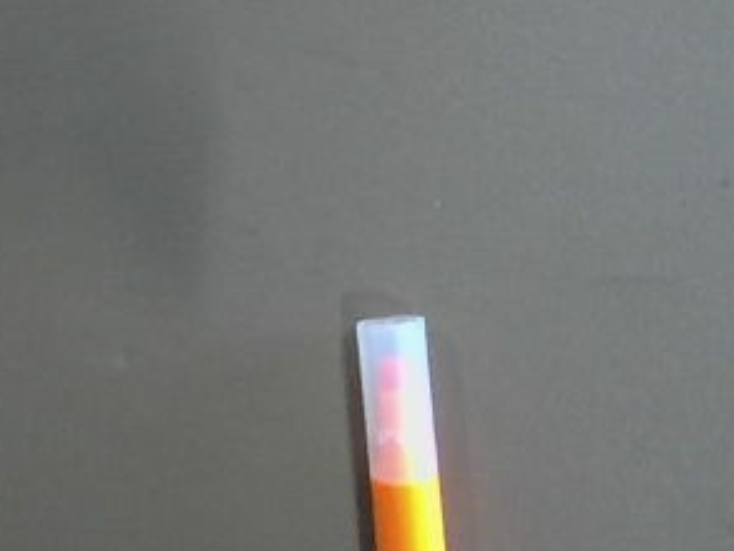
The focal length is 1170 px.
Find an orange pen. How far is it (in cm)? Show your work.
Pixel: (393, 363)
Edges: (376, 539), (444, 533)
Size in the image = √((444 - 376)² + (539 - 533)²) = 68 px
Actual size ≈ 1.6 cm
Distance = focal length × actual size / size in the image = 1170 × 1.6 / 68 = 27.5 cm
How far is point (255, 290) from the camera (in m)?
0.280
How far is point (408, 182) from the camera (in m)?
0.279
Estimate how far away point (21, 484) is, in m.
0.281
